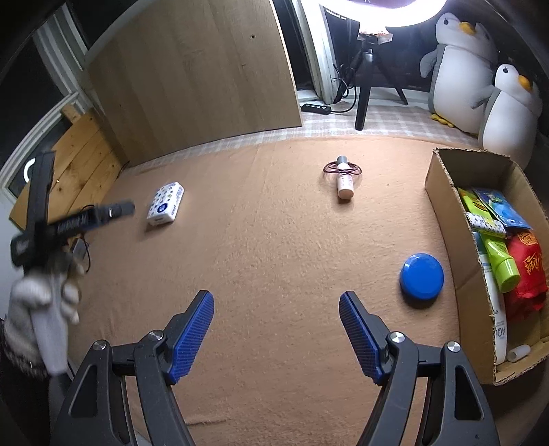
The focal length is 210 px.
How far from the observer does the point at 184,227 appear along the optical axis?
0.331 m

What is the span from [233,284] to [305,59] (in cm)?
50.7

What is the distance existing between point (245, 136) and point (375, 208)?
316 millimetres

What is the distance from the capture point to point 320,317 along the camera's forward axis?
0.684 feet

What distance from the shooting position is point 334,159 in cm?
31.2

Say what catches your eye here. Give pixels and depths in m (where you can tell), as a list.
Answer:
- white knit glove (41, 302)
- brown cardboard box (442, 206): 0.197 m
- round blue plastic lid-shaped disc (421, 276): 0.183 m
- red packet (526, 271)
- grey cap (342, 160): 0.288 m
- green tube (499, 261)

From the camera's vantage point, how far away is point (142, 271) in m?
0.312

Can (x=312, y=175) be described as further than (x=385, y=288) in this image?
Yes

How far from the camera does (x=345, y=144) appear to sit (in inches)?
12.75

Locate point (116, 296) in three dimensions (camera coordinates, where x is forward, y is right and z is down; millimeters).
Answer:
(304, -296, 108)

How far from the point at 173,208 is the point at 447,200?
1.314 feet

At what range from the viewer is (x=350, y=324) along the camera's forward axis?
95 millimetres

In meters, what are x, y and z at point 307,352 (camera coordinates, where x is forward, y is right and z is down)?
(0.194, 0.033, 0.117)

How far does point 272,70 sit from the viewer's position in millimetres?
301

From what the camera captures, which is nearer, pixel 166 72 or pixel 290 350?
pixel 290 350

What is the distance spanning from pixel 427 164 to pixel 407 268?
0.636ft

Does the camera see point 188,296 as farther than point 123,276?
No

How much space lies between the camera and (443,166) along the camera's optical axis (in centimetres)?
17.7
